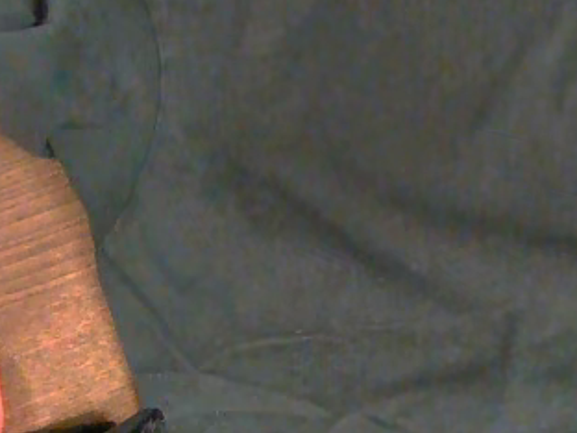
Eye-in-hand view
Question: depth from camera for the spot at x=84, y=417
Answer: About 28.1 cm

Question: From the viewpoint of this shot, is the spot at x=56, y=311 under 40 cm away? Write 1 for yes and 0 for no.
Answer: 1

Question: camera to the spot at x=293, y=232 distance pls
Answer: About 28.0 cm

Question: how far between the spot at x=97, y=258 and the spot at x=293, y=232
Answer: About 9.0 cm

Question: I'd like the distance from the camera to the spot at x=143, y=426.
Answer: About 9.2 cm

Question: What's the range from the camera to the spot at x=563, y=65?
Answer: About 27.2 cm

Question: Answer this for the image: the spot at x=97, y=258 closer to the camera than the spot at x=540, y=396? Write 1 for yes and 0 for no.
Answer: 0

